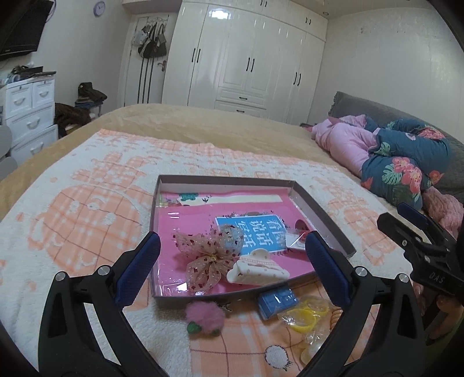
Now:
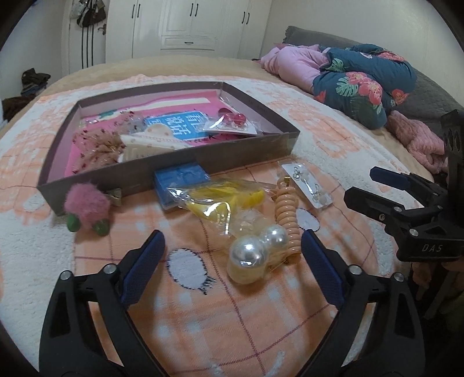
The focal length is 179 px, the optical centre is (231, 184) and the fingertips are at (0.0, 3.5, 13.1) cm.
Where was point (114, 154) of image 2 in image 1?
[221, 268]
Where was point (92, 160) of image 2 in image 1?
[202, 273]
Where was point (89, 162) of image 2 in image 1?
[200, 276]
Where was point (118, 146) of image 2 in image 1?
[221, 257]
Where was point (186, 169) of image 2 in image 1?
[282, 292]
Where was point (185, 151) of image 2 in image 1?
[285, 281]
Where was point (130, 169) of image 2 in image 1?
[244, 293]
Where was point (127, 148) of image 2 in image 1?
[242, 274]
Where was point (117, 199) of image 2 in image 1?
[230, 311]
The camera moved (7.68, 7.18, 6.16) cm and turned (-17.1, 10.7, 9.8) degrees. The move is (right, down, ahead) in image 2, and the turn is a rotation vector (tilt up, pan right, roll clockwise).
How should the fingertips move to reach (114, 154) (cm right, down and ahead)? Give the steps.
Match in image 1: (221, 268)
Lens distortion: too large to triangulate
Depth: about 14.5 cm
Right of the camera: about -11.3 cm
Down from the camera: about -2.9 cm
From the fingertips = (right, down, depth) - fingertips = (-11.3, -2.9, 14.5) - (0.0, 3.5, 13.1) = (-11.3, -6.4, 1.4) cm
Between the fingers? no
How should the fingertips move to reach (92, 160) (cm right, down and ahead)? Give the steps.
Match in image 1: (202, 273)
Lens distortion: too large to triangulate
Depth: about 13.0 cm
Right of the camera: about -13.1 cm
Down from the camera: about -2.3 cm
From the fingertips = (right, down, depth) - fingertips = (-13.1, -2.3, 13.0) - (0.0, 3.5, 13.1) = (-13.1, -5.8, -0.1) cm
Between the fingers? no
